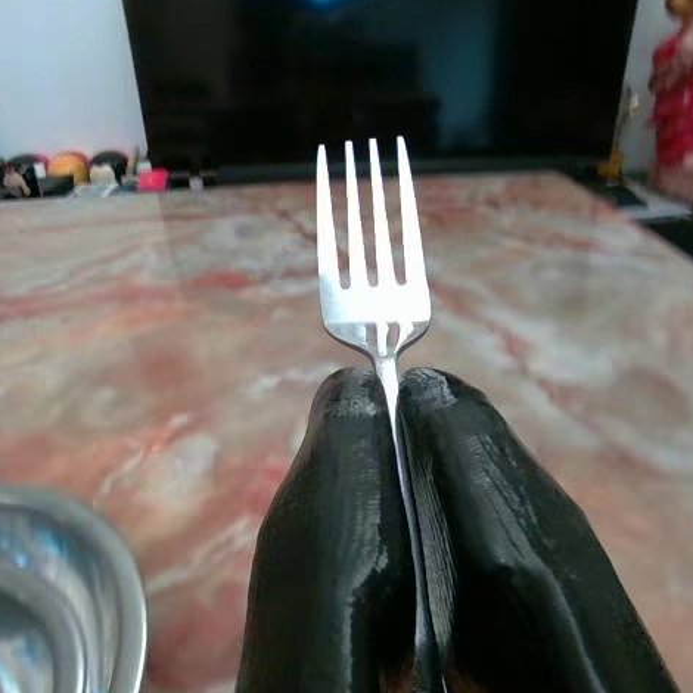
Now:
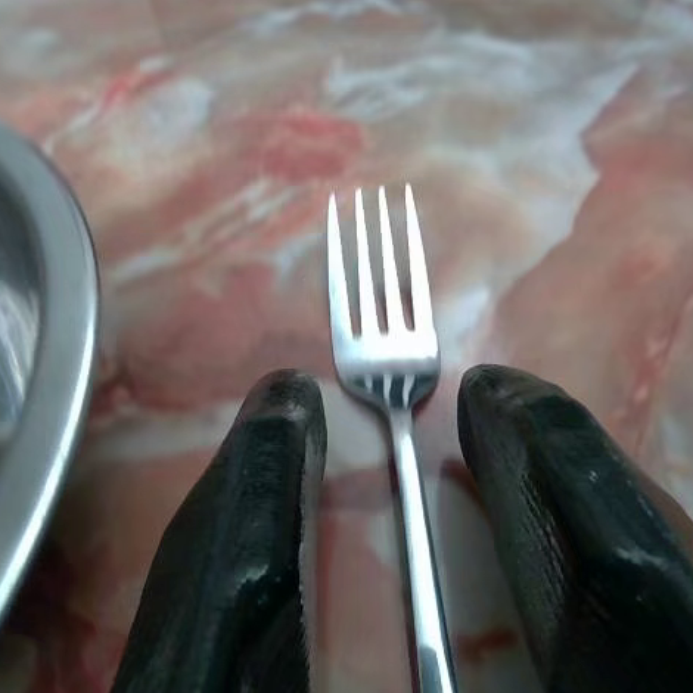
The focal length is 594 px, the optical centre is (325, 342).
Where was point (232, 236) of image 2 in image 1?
[223, 560]
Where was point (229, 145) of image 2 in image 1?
[226, 488]
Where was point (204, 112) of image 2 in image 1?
[211, 461]
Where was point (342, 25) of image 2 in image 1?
[308, 390]
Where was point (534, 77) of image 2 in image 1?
hidden
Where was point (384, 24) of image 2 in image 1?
hidden
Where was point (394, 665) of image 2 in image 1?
out of view
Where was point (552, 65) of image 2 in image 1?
hidden
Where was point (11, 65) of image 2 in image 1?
[85, 417]
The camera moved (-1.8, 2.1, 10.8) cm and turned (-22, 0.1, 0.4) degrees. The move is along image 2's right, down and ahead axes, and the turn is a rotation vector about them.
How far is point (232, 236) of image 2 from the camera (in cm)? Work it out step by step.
In image 1: (223, 560)
Lens distortion: small
With the camera's turn undone = (223, 560) rotated by (22, -0.1, -0.4) degrees = (229, 324)
Shift in y = 324 − 236 = 88 px
Pixels from centre = 324 − 342 = -18 px
Depth = (focal length × move down − pixels from centre × move ahead) / shift = (594 × 2.1 − (-18) × 10.8) / 88 = (1247.4 − (-194.4)) / 88 = 1441.8 / 88 = 16.4 cm
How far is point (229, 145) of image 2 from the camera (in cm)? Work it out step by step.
In image 1: (226, 488)
Lens distortion: small
With the camera's turn undone = (226, 488) rotated by (22, -0.1, -0.4) degrees = (227, 257)
Shift in y = 257 − 145 = 112 px
Pixels from centre = 257 − 342 = -85 px
Depth = (focal length × move down − pixels from centre × move ahead) / shift = (594 × 2.1 − (-85) × 10.8) / 112 = (1247.4 − (-918)) / 112 = 2165.4 / 112 = 19.3 cm
